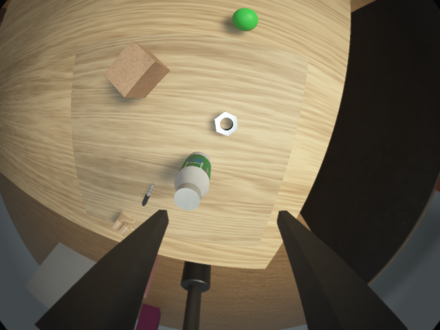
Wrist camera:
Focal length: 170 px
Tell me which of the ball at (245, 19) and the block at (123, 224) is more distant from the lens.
The block is farther.
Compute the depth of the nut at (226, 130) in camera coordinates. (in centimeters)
It's about 24.8 cm away.
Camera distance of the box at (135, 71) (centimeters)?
The depth is 16.8 cm.
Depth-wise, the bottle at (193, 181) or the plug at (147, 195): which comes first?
The nearer one is the bottle.
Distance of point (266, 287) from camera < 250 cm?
yes
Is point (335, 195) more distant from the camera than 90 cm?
no
